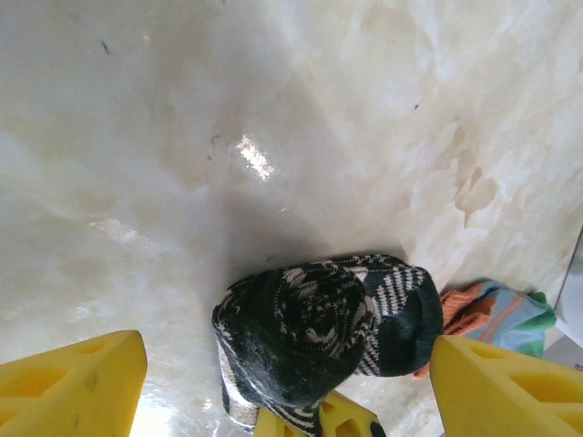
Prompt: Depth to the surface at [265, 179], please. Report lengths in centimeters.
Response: About 12 centimeters

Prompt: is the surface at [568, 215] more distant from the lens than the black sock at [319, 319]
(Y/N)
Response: Y

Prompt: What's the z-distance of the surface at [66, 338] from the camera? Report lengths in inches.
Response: About 5 inches

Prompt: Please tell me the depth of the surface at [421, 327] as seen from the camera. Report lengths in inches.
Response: About 8 inches

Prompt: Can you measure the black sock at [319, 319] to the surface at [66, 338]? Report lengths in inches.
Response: About 4 inches

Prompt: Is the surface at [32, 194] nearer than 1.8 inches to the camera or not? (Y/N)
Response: N

